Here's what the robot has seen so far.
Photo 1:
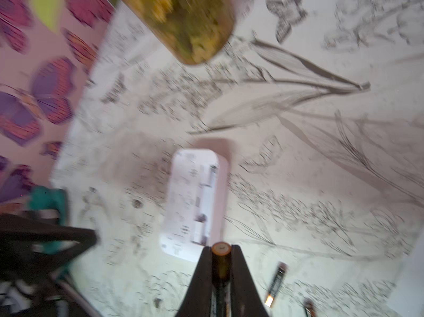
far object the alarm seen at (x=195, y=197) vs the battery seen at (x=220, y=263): the alarm
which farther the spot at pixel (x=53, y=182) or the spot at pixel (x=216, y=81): the spot at pixel (x=53, y=182)
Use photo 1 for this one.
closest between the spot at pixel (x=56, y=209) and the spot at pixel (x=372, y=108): the spot at pixel (x=372, y=108)
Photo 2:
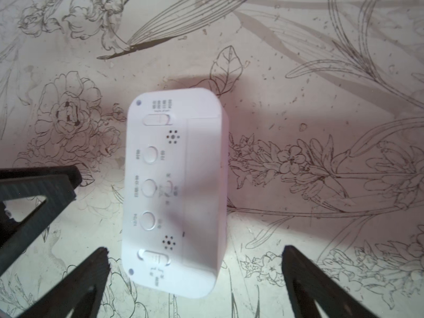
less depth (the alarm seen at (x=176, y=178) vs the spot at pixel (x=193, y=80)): the alarm seen at (x=176, y=178)
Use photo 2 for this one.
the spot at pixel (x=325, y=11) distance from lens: 154 mm
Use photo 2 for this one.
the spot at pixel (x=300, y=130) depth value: 156 mm
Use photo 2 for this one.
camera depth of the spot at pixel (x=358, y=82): 149 mm
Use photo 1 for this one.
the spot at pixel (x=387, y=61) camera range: 214 mm
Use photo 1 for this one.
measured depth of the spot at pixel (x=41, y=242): 151 mm
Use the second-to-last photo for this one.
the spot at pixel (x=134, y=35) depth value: 479 mm
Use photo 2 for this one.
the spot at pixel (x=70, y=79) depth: 204 mm
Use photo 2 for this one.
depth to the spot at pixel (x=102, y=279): 87 mm
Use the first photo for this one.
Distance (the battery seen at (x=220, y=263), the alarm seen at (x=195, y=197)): 160 mm
